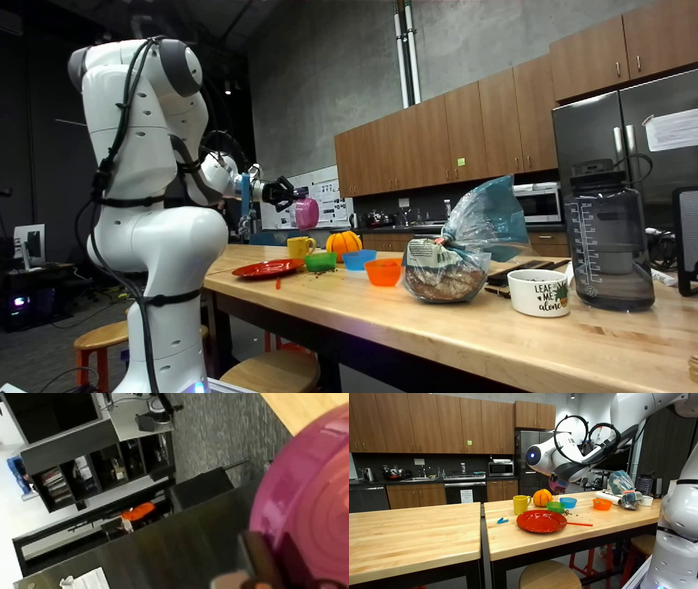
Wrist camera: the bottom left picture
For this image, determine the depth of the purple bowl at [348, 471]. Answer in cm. 19.0 centimeters
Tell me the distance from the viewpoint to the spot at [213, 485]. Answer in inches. 142.1 inches
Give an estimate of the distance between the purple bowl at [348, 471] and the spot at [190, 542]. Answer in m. 2.496 meters
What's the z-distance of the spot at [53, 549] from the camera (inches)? 211.8 inches
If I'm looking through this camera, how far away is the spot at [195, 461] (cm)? 536.7 centimeters
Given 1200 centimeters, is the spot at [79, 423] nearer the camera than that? Yes
